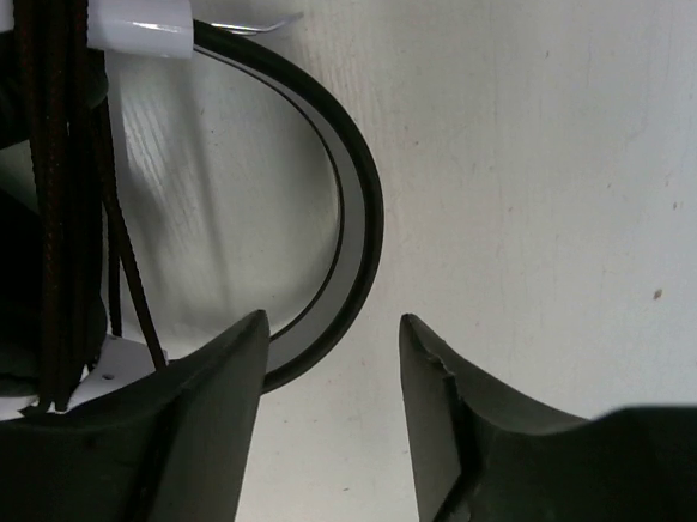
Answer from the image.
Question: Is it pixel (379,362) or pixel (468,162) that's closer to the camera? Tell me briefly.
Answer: Pretty sure it's pixel (468,162).

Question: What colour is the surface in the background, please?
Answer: Off-white

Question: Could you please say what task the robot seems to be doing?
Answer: Reaching for a curved band

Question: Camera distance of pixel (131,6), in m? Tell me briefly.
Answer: It's roughly 0.130 m from the lens.

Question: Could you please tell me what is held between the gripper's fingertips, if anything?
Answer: Nothing; the gripper is open

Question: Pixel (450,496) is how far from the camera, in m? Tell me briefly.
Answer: That's 0.073 m.

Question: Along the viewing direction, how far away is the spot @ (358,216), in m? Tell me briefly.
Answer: Roughly 0.211 m.

